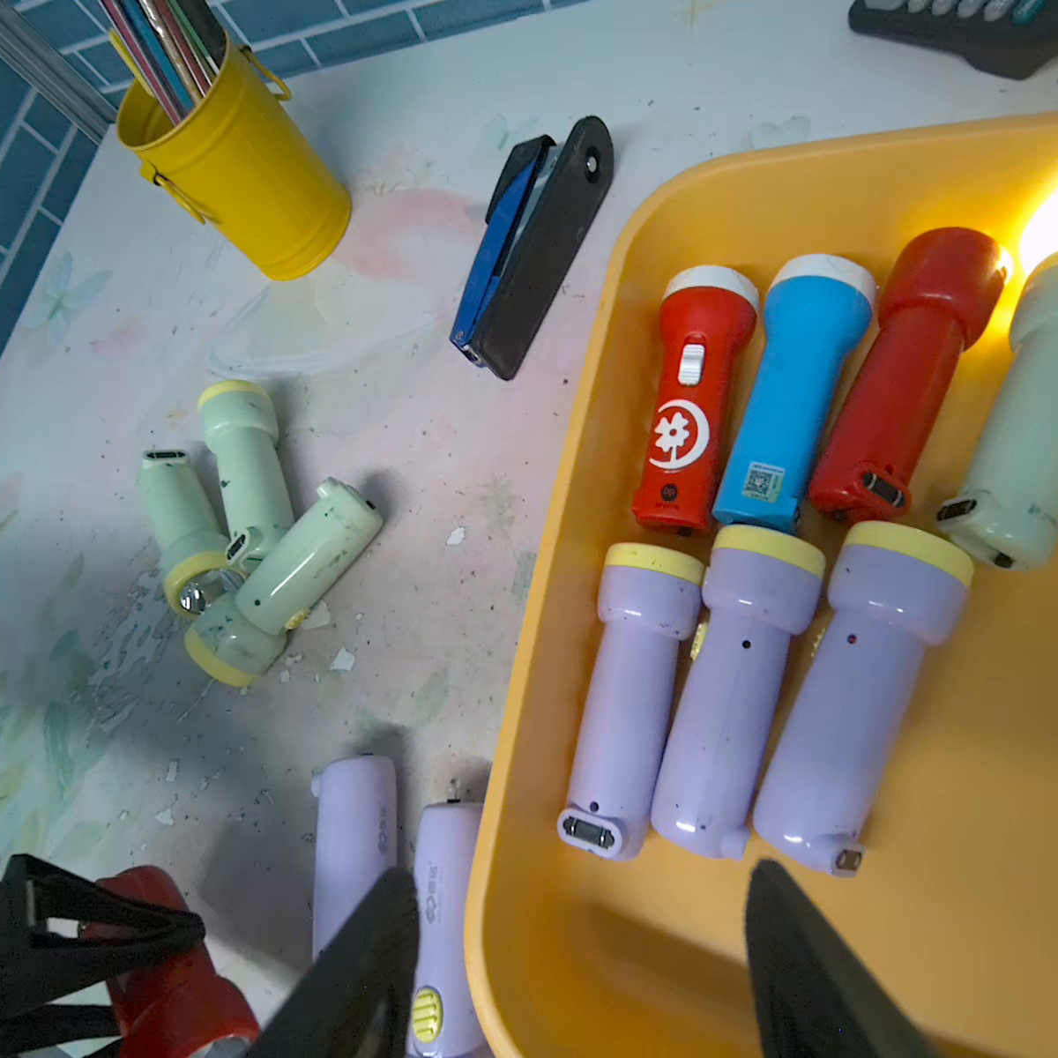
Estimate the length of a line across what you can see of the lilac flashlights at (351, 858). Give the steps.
Physical size ~ 3.8 cm
Edge pixels: (315, 858), (398, 858)
Apparent size = 398 - 315 = 83 px
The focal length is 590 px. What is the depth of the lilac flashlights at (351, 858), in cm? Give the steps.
Depth = focal length * physical size / apparent size = 590 * 3.8 / 83 = 27.0 cm
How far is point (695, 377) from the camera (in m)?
0.283
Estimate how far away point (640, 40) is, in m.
0.428
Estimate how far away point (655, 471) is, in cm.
28.4
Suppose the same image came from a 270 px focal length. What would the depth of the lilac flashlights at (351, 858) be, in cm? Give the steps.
Depth = focal length * physical size / apparent size = 270 * 3.8 / 83 = 12.4 cm
